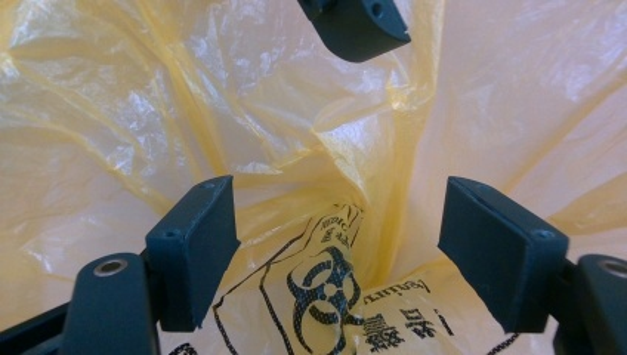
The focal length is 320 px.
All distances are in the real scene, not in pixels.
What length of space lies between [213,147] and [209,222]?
6.06 inches

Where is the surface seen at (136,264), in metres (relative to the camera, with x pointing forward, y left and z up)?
(0.065, 0.035, -0.018)

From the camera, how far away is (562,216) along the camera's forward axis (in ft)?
0.70

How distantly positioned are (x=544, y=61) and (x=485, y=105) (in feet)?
0.23

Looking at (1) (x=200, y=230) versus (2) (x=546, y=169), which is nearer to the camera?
(1) (x=200, y=230)

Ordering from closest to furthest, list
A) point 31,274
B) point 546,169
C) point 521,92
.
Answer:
point 31,274 < point 546,169 < point 521,92

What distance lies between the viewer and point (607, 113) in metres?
0.24

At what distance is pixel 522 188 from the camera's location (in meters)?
0.22

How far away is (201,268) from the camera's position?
2.95 inches

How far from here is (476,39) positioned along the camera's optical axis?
0.882 feet

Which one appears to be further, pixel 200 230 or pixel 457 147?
pixel 457 147

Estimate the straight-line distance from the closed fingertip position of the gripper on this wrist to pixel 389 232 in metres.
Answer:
0.12

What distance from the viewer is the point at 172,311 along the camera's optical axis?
0.229 feet

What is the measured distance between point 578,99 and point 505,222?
0.25m

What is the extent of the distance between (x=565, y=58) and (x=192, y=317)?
1.076 feet

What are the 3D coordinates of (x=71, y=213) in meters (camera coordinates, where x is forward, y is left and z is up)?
(0.217, 0.164, -0.025)

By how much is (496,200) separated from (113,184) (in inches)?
9.06

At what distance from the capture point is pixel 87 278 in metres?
0.06

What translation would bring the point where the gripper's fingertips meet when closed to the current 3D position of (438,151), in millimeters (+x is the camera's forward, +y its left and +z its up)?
(120, -82, 25)

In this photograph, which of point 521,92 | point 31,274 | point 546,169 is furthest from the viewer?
point 521,92

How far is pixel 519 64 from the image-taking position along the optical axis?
260mm

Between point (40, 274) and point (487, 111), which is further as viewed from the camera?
point (487, 111)

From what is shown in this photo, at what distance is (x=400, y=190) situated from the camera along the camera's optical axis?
22.3 centimetres

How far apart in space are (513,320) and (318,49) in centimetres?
20.8

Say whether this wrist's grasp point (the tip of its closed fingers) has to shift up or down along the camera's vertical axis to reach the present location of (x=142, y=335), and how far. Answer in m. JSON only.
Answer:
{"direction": "down", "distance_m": 0.017}

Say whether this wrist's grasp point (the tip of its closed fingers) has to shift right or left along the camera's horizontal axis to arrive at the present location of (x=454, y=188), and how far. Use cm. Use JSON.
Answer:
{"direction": "right", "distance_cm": 3.4}

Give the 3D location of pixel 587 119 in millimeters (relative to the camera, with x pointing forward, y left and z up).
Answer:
(240, -207, 44)
